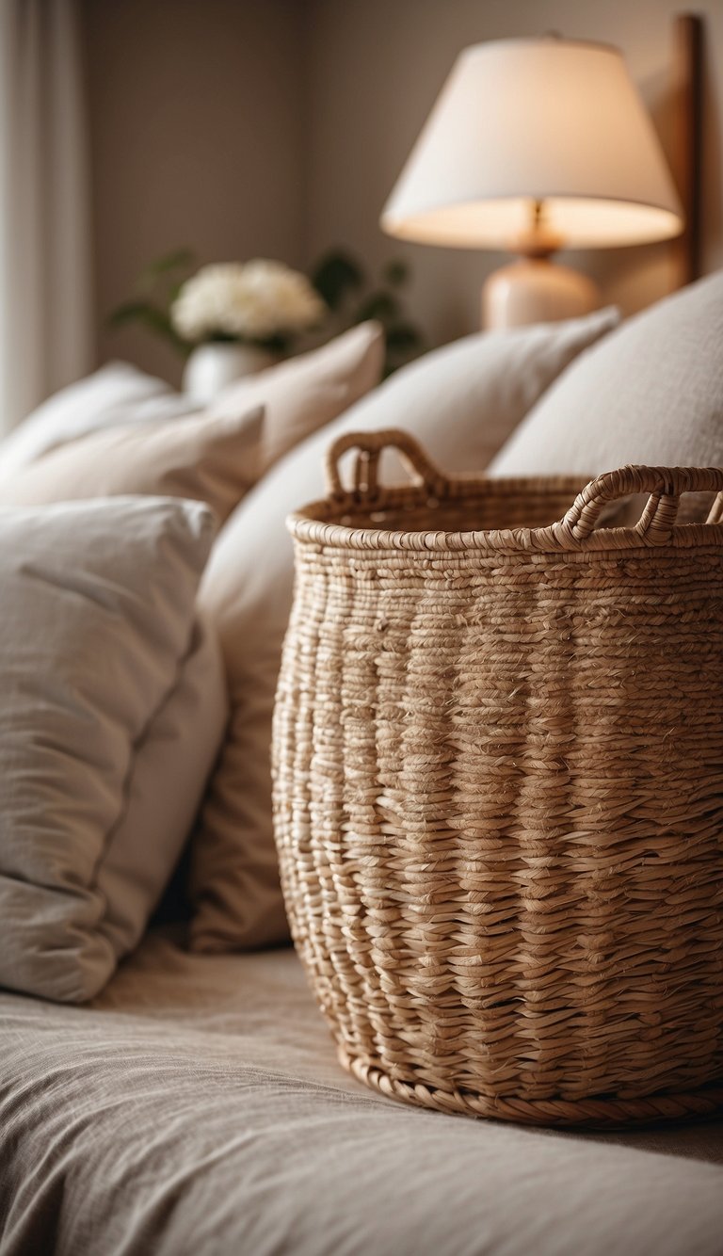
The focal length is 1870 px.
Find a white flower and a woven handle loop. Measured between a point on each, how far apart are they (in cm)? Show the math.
White flower: at (247, 301), depth ≈ 260.7 cm
Woven handle loop: at (372, 462), depth ≈ 143.6 cm
Offset across the image ≈ 36.9 cm
Depth offset = 260.7 - 143.6 = 117.1 cm
Total distance = √(offset across the image² + depth offset²) = √(36.9² + 117.1²) = 122.8 cm
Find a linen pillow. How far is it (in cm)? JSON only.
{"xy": [262, 591], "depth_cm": 157.2}
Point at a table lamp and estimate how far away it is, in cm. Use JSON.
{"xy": [535, 169], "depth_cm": 200.9}
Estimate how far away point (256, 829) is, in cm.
152.0
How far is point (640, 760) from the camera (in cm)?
122.7
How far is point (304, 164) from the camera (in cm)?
333.8
